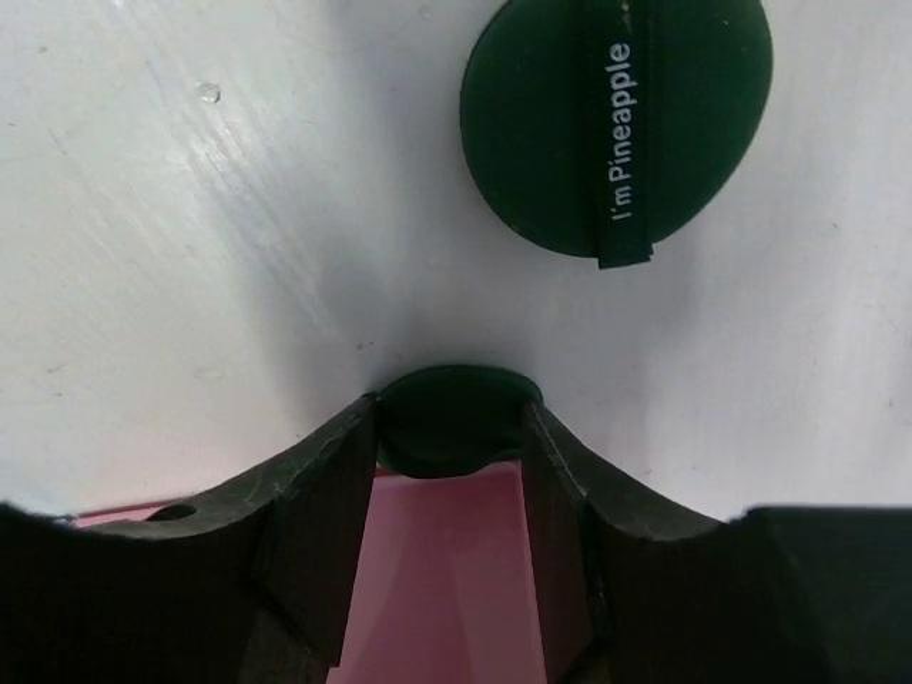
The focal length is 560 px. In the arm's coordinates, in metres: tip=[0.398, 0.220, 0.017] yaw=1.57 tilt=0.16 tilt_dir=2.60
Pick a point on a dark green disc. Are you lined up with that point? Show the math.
Dark green disc: pixel (453, 406)
Spot straight below the gripper: (446, 409)
Offset right in the picture ≈ 0.002 m
Offset up in the picture ≈ 0.006 m
Picture right, in the arm's axes = (cos(yaw), sin(yaw)) = (cos(1.57), sin(1.57)) = (0.001, 1.000)
Picture up, in the arm's axes = (-sin(yaw), cos(yaw)) = (-1.000, 0.001)
Move = offset right × picture right + offset up × picture up = 0.002 × (0.001, 1.000) + 0.006 × (-1.000, 0.001) = (-0.006, 0.002) m
New position = tip + move = (0.398, 0.220) + (-0.006, 0.002) = (0.392, 0.222) m
Length of the move = √((-0.006)² + 0.002²) = 0.006 m
Lined up (within 0.02 m)? 0.006 < 0.02, so yes
